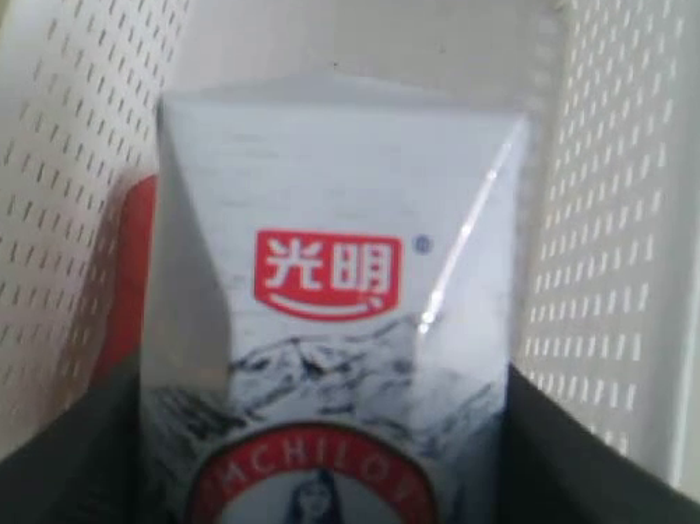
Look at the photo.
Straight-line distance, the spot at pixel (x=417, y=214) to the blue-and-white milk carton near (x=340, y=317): 0.6 inches.
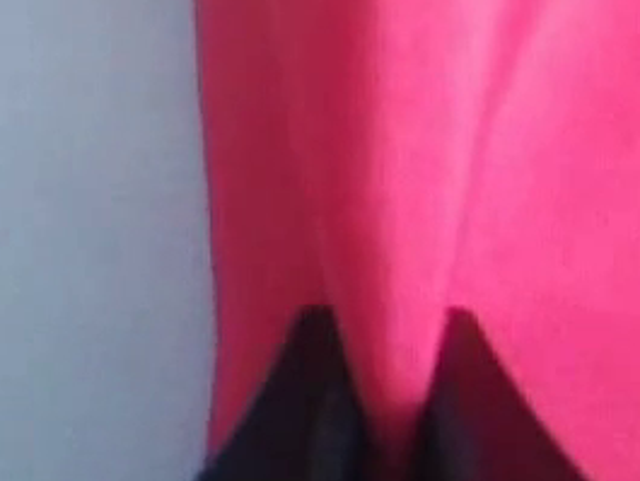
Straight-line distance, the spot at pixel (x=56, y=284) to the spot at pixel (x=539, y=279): 2.2 inches.
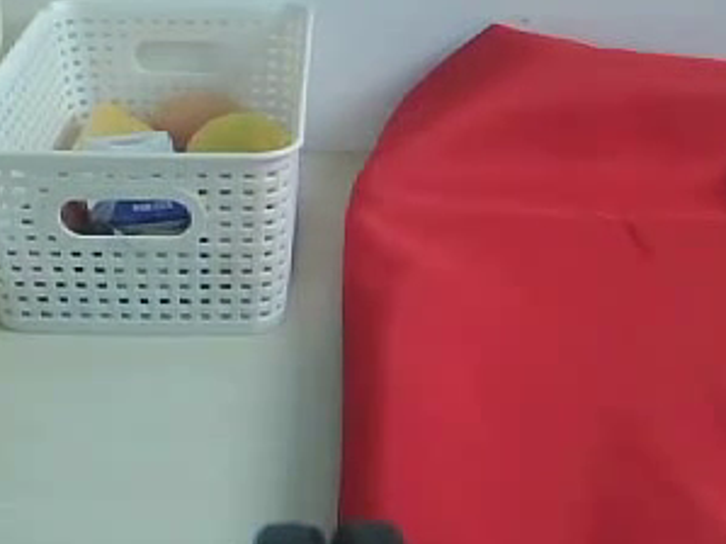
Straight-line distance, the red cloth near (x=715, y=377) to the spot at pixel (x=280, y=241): 7.2 inches.
